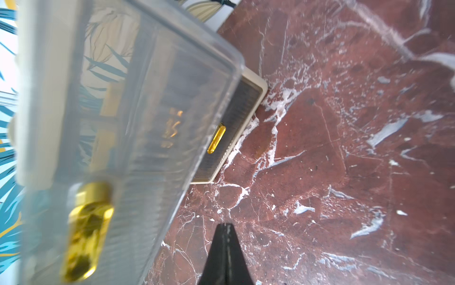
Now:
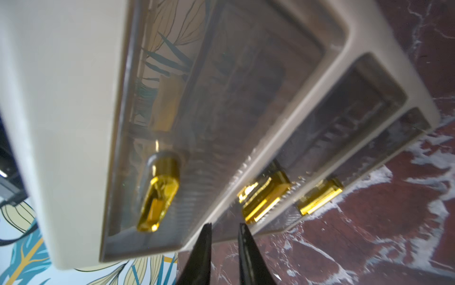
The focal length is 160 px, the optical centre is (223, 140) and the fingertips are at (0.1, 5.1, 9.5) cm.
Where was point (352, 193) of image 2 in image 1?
[245, 139]
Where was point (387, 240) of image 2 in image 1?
[259, 158]
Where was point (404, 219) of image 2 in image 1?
[264, 143]
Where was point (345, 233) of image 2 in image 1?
[243, 165]
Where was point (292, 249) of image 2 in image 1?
[219, 193]
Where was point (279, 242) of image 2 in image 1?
[212, 194]
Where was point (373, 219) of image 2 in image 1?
[253, 150]
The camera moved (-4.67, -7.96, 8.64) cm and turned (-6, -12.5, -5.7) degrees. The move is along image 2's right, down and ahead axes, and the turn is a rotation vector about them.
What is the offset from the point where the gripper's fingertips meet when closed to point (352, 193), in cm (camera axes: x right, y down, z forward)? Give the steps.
In image 1: (245, 139)
Lens distortion: small
With the camera's turn undone = (245, 139) rotated by (6, 12.5, 5.7) degrees = (283, 126)
Shift in x = 283 − 352 = -69 px
Pixels from centre = 283 − 223 = 60 px
Depth = (focal length × move right − pixels from centre × move ahead) / shift = (160 × (-4.67) − 60 × 8.64) / (-69) = (-747.2 − 518.4) / (-69) = -1265.6 / (-69) = 18.3 cm
Right of the camera ≈ 14.9 cm
Down from the camera ≈ 5.8 cm
Offset = (right, down, depth) − fingertips = (14.9, 5.8, 18.3) − (0.1, 5.1, 9.5) = (14.8, 0.7, 8.8) cm
If I closed now, would that point be between the fingertips? no
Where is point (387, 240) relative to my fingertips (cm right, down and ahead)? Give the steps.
In image 1: (259, 158)
Lens distortion: small
With the camera's turn undone = (259, 158) rotated by (6, 12.5, 5.7) degrees = (296, 147)
Shift in y = 147 − 240 = -93 px
Pixels from centre = 147 − 140 = 7 px
Depth = (focal length × move down − pixels from centre × move ahead) / shift = (160 × (-7.96) − 7 × 8.64) / (-93) = (-1273.6 − 60.48) / (-93) = -1334.08 / (-93) = 14.3 cm
Right of the camera ≈ 14.7 cm
Down from the camera ≈ 8.4 cm
Offset = (right, down, depth) − fingertips = (14.7, 8.4, 14.3) − (0.1, 5.1, 9.5) = (14.6, 3.3, 4.8) cm
If I closed now, would that point be between the fingertips? no
